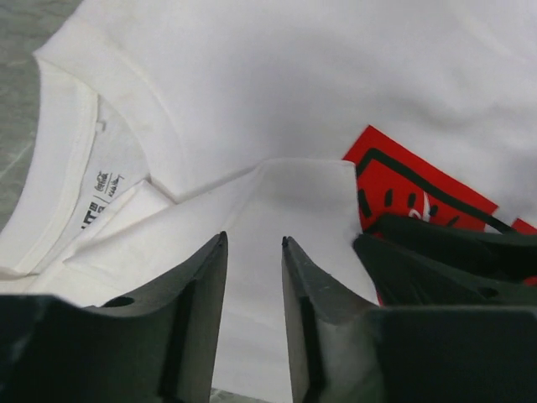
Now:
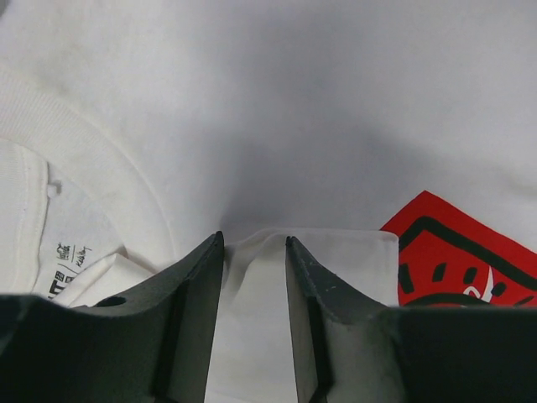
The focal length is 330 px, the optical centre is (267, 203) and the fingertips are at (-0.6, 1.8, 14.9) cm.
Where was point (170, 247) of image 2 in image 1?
[185, 176]
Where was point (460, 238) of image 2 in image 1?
[400, 166]
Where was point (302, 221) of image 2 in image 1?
[285, 152]
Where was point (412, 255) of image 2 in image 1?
[366, 182]
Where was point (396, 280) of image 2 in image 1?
[357, 204]
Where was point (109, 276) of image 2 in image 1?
[135, 202]
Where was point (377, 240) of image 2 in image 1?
[340, 169]
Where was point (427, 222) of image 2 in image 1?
[374, 152]
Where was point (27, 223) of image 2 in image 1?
[77, 153]
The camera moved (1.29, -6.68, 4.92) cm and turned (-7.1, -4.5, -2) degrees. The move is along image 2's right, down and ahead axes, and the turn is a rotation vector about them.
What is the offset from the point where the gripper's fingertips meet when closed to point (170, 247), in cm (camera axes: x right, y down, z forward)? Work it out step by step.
Same point in image 1: (185, 176)
Lens distortion: small
Without the rotation = (185, 176) rotated by (7.1, 4.5, 2) degrees = (213, 133)
Shift in y = 133 − 247 = -114 px
Pixels from centre = 133 − 203 = -70 px
Depth = (focal length × move down − pixels from centre × move ahead) ÷ shift = (330 × (-6.68) − (-70) × 4.92) ÷ (-114) = (-2204.4 − (-344.4)) ÷ (-114) = -1860 ÷ (-114) = 16.3 cm
Right of the camera = (x − centre x) × depth ÷ focal length = (170 − 267) × 16.3 ÷ 330 = -4.8 cm
Down from the camera = (y − centre y) × depth ÷ focal length = (247 − 203) × 16.3 ÷ 330 = 2.2 cm
From the fingertips = (right, down, depth) − fingertips = (-4.8, 2.2, 16.3) − (-0.6, 1.8, 14.9) = (-4.2, 0.4, 1.4) cm
Would closing now pinch that exact spot? maybe
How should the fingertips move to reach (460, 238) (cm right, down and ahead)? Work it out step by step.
Same point in image 1: (400, 166)
Lens distortion: small
Without the rotation = (400, 166) rotated by (7.1, 4.5, 2) degrees = (437, 127)
Shift in y = 127 − 238 = -111 px
Pixels from centre = 127 − 203 = -76 px
Depth = (focal length × move down − pixels from centre × move ahead) ÷ shift = (330 × (-6.68) − (-76) × 4.92) ÷ (-111) = (-2204.4 − (-373.92)) ÷ (-111) = -1830.48 ÷ (-111) = 16.5 cm
Right of the camera ≈ 9.8 cm
Down from the camera ≈ 1.7 cm
From the fingertips = (right, down, depth) − fingertips = (9.8, 1.7, 16.5) − (-0.6, 1.8, 14.9) = (10.4, -0.1, 1.6) cm
Would closing now pinch that exact spot? no
